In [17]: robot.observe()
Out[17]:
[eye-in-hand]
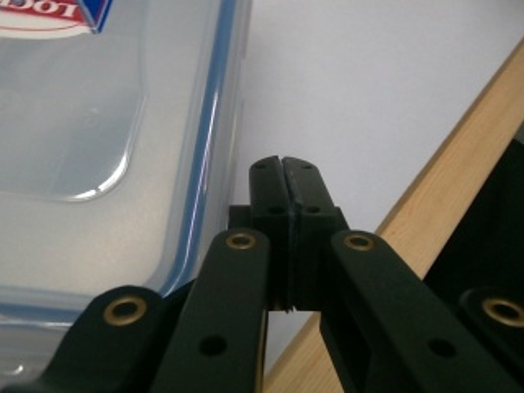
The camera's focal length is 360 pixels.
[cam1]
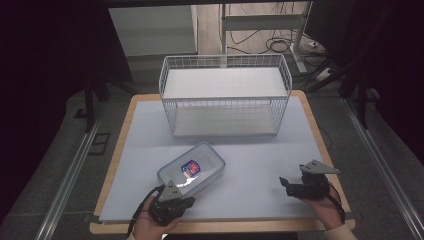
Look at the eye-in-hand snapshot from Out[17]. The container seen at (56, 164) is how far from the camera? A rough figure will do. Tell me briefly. About 152 mm from the camera.
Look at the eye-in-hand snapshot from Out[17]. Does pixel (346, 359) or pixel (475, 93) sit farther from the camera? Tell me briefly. I'd go with pixel (475, 93).
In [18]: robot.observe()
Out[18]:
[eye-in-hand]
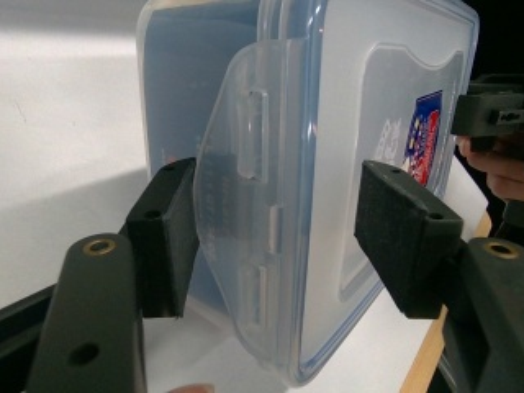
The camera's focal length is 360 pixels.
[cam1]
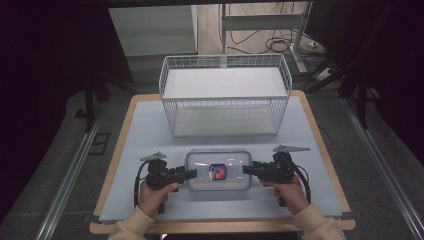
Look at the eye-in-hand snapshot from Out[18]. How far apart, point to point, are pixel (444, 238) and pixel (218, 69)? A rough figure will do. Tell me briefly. Best guess: 76 mm.
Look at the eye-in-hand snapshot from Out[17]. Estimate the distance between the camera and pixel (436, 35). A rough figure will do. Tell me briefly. Roughly 222 mm from the viewpoint.
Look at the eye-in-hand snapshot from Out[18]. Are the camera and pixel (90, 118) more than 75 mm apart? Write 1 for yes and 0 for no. 1
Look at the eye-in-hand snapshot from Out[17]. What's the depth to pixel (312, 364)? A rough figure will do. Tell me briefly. 140 mm from the camera.
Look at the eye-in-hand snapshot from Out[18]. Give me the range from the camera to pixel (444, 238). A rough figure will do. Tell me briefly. Depth: 79 mm.
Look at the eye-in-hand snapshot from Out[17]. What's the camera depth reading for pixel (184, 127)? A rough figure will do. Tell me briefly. Pixel (184, 127) sits about 167 mm away.
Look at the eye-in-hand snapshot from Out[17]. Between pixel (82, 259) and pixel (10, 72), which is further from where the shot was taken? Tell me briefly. Probably pixel (10, 72).
